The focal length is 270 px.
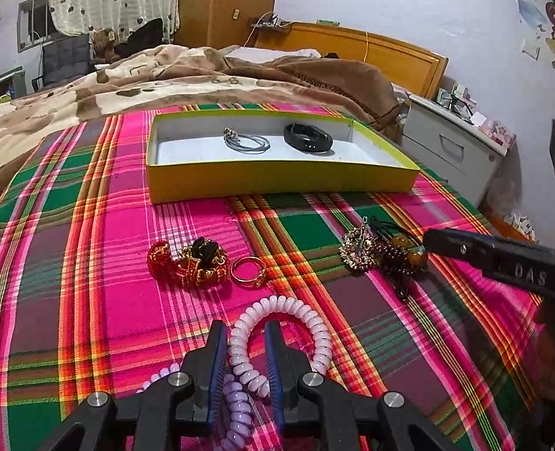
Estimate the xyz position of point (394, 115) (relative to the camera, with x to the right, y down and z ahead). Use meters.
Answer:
(0.428, -0.407, 0.847)

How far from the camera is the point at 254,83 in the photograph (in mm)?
940

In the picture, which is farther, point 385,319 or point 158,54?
point 158,54

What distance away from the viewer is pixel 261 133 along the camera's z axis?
0.335 m

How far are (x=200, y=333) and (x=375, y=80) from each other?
3.356 feet

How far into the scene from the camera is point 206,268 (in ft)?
0.493

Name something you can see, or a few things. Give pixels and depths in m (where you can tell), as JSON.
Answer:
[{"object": "pale pink coil hair tie", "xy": [296, 311]}, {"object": "yellow box", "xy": [282, 181], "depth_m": 0.222}, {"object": "black band", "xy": [308, 138]}, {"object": "lilac coil tie", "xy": [238, 415]}, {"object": "gold ring", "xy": [247, 272]}, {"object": "silver wire bangle", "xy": [247, 143]}]

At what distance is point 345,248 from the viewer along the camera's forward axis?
7.42 inches

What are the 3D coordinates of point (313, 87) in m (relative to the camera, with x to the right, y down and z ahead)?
(0.150, -0.546, 0.945)

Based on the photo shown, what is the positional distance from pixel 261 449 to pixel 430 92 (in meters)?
1.427

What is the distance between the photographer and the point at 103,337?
0.105 metres

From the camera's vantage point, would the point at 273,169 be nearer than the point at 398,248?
No

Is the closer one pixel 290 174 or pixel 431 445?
pixel 431 445

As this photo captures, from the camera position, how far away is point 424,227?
24.2cm

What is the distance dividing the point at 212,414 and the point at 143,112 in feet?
1.487

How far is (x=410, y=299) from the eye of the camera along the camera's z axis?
16.5cm

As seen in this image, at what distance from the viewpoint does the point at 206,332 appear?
12.3 cm

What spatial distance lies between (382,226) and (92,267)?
226 mm
